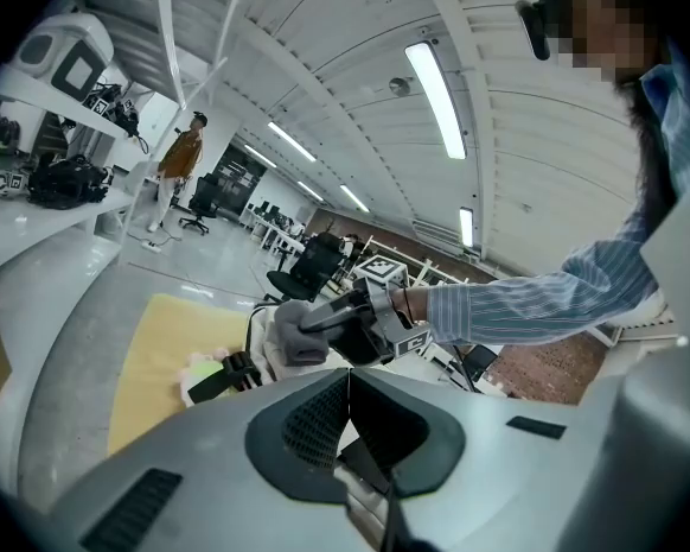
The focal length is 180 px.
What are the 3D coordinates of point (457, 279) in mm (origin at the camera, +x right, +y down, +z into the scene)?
(2628, 69, 3819)

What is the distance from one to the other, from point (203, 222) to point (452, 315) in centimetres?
488.9

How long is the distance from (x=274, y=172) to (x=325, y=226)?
2.24 meters

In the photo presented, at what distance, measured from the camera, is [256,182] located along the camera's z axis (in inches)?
181.57

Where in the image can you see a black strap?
[358, 457]

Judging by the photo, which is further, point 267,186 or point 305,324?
point 267,186

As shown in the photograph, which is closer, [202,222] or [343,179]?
[202,222]

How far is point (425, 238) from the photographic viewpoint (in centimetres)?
448.7

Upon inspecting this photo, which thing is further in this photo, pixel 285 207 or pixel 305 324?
pixel 285 207

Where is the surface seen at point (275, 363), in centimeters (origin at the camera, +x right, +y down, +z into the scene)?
(-9.6, 12.1, 22.3)

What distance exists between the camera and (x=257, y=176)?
15.152ft

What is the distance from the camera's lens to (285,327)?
0.26m

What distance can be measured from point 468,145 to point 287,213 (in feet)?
14.75

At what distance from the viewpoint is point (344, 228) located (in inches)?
218.73

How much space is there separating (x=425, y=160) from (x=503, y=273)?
10.245 ft

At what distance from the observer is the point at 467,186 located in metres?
2.34

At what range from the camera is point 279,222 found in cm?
457.8

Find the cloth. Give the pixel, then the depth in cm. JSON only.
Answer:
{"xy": [289, 331], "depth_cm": 25.0}

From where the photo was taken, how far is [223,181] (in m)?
4.26
